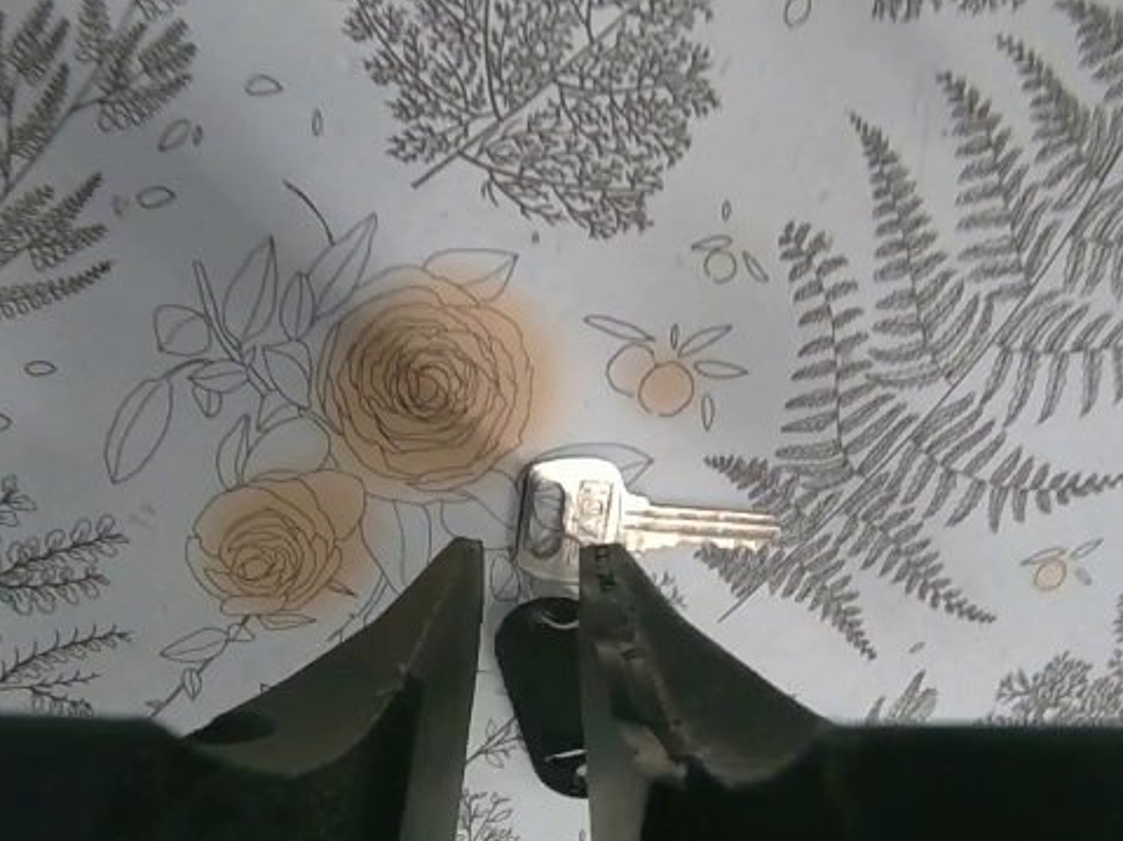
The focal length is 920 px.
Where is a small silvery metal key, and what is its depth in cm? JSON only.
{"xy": [575, 504], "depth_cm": 17.3}
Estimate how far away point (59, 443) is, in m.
0.153
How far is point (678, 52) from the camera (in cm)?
15.4
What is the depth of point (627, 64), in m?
0.153
